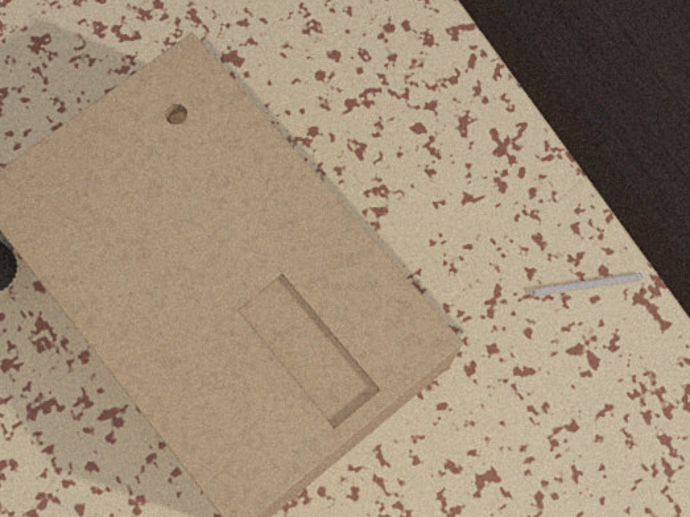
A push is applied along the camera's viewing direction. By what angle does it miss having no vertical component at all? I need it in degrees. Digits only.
74

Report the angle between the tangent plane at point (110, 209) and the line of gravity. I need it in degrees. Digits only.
90

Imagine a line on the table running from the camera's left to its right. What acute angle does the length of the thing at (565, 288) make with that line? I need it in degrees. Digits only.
8

